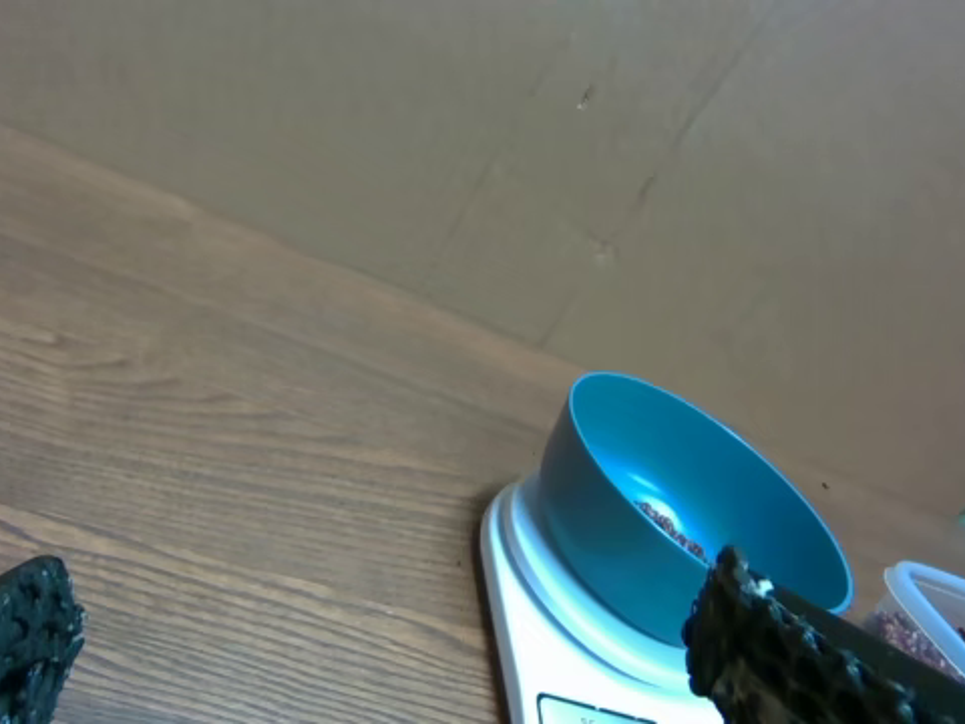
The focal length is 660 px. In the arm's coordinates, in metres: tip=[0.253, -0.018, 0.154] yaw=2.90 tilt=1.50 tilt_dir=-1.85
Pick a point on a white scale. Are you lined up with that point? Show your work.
White scale: pixel (590, 672)
Going straight down, the gripper lands: below the image
Offset right in the image ~ 0.177 m
Offset up in the image ~ 0.128 m
Image right, in the arm's axes = (cos(yaw), sin(yaw)) = (cos(2.90), sin(2.90)) = (-0.971, 0.239)
Image up, in the arm's axes = (-sin(yaw), cos(yaw)) = (-0.239, -0.971)
Move = offset right * image right + offset up * image up = 0.177 * (-0.971, 0.239) + 0.128 * (-0.239, -0.971) = (-0.202, -0.082) m
New position = tip + move = (0.253, -0.018) + (-0.202, -0.082) = (0.051, -0.100) m
Distance to move = sqrt((-0.202)**2 + (-0.082)**2) = 0.218 m
Lined up (within 0.02 m)? 0.218 >= 0.02, so no
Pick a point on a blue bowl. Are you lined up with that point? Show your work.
Blue bowl: pixel (640, 449)
Going straight down, the gripper lands: below the image
Offset right in the image ~ 0.227 m
Offset up in the image ~ 0.276 m
Image right, in the arm's axes = (cos(yaw), sin(yaw)) = (cos(2.90), sin(2.90)) = (-0.971, 0.239)
Image up, in the arm's axes = (-sin(yaw), cos(yaw)) = (-0.239, -0.971)
Move = offset right * image right + offset up * image up = 0.227 * (-0.971, 0.239) + 0.276 * (-0.239, -0.971) = (-0.286, -0.214) m
New position = tip + move = (0.253, -0.018) + (-0.286, -0.214) = (-0.033, -0.232) m
Distance to move = sqrt((-0.286)**2 + (-0.214)**2) = 0.357 m
Lined up (within 0.02 m)? 0.357 >= 0.02, so no
